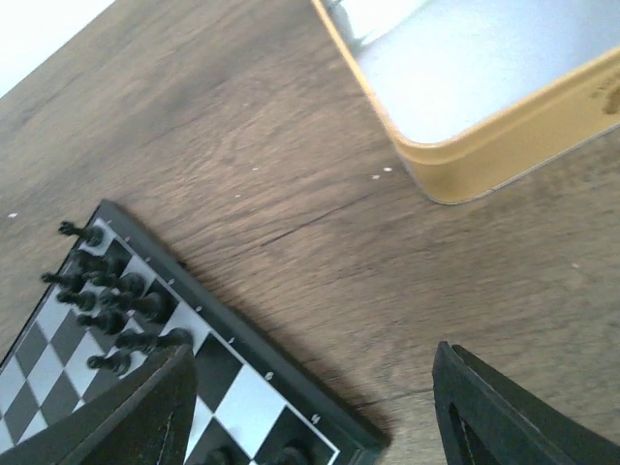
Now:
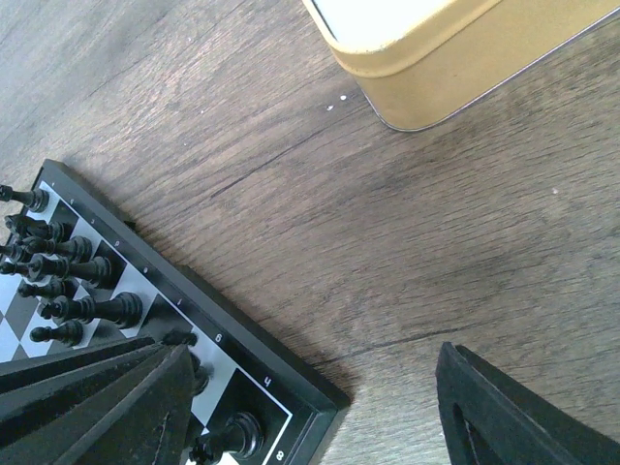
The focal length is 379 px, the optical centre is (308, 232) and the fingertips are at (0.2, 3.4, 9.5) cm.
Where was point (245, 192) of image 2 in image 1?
[294, 244]
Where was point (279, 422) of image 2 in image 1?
[326, 458]
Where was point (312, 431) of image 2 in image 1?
out of view
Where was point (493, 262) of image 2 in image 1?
[521, 322]
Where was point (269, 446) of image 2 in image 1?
out of view
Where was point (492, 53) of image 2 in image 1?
[520, 152]
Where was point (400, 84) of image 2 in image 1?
[447, 171]
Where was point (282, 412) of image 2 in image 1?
[329, 448]
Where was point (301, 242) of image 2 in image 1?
[346, 293]
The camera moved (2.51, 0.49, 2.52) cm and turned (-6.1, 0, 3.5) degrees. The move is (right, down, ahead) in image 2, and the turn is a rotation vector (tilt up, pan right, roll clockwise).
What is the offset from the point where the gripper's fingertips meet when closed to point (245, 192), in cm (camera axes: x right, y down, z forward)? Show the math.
Same point in image 1: (294, 244)
Lens distortion: small
With the camera's turn undone = (294, 244) rotated by (6.1, 0, -3.5) degrees = (293, 204)
Parallax in x = 293 - 245 = 48 px
Pixels from centre = 293 - 308 = -15 px
Depth = (focal length × move right - pixels from centre × move ahead) / parallax = (379 × 2.51 - (-15) × 2.52) / 48 = (951.29 - (-37.8)) / 48 = 989.09 / 48 = 20.6 cm
Right of the camera = (x - centre x) × depth / focal length = (245 - 308) × 20.6 / 379 = -3.4 cm
Down from the camera = (y - centre y) × depth / focal length = (192 - 232) × 20.6 / 379 = -2.2 cm
From the fingertips = (right, down, depth) - fingertips = (-3.4, -2.2, 20.6) - (0.2, 3.4, 9.5) = (-3.6, -5.6, 11.1) cm
Between the fingers? no
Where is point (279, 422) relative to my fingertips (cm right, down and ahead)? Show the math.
Same point in image 1: (326, 458)
Lens distortion: small
With the camera's turn undone = (326, 458) rotated by (6.1, 0, -3.5) degrees = (337, 405)
Parallax in x = 337 - 279 = 58 px
Pixels from centre = 337 - 308 = 29 px
Depth = (focal length × move right - pixels from centre × move ahead) / parallax = (379 × 2.51 - 29 × 2.52) / 58 = (951.29 - 73.08) / 58 = 878.21 / 58 = 15.1 cm
Right of the camera = (x - centre x) × depth / focal length = (279 - 308) × 15.1 / 379 = -1.2 cm
Down from the camera = (y - centre y) × depth / focal length = (422 - 232) × 15.1 / 379 = 7.6 cm
From the fingertips = (right, down, depth) - fingertips = (-1.2, 7.6, 15.1) - (0.2, 3.4, 9.5) = (-1.4, 4.2, 5.6) cm
Between the fingers? no
